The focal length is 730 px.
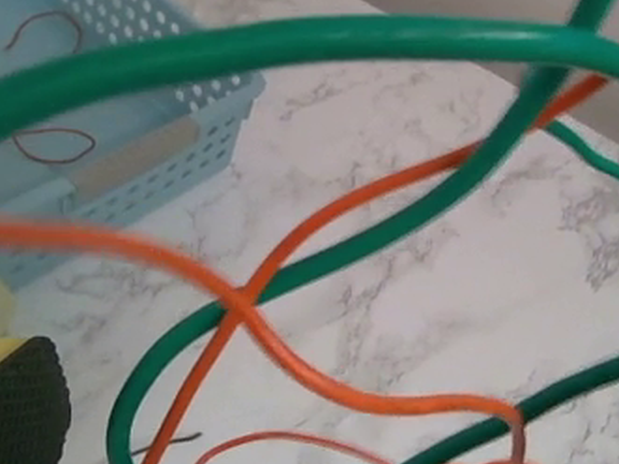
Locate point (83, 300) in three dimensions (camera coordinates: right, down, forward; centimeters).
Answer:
(-12.6, 3.7, 42.5)

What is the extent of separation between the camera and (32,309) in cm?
41.4

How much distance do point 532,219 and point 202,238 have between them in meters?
0.25

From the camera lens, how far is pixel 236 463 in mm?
385

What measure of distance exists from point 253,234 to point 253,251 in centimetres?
1.4

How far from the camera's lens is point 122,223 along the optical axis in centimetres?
45.2

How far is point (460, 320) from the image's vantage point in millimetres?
471

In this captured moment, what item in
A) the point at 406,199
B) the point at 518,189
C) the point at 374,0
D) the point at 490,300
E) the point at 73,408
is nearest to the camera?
the point at 73,408

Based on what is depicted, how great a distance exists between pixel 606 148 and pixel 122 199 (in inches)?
16.73

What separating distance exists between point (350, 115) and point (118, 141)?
0.596 ft

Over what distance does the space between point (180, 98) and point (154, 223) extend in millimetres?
101

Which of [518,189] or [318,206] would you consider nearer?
[318,206]

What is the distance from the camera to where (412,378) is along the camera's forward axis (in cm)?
43.6

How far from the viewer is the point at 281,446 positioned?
0.40m

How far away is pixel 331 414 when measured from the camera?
0.41 metres

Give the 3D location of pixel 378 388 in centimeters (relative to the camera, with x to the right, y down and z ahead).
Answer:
(4.0, 8.9, 42.8)

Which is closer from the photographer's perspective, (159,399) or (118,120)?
(159,399)

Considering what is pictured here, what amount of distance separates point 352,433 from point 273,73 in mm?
303

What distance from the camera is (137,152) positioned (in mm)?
391

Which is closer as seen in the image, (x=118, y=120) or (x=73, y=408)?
(x=73, y=408)

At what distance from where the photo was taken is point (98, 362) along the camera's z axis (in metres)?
0.40

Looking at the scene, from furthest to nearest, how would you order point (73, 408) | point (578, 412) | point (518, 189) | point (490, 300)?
point (518, 189)
point (490, 300)
point (578, 412)
point (73, 408)

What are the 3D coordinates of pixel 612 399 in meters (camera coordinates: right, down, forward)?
(0.191, 0.105, 0.456)
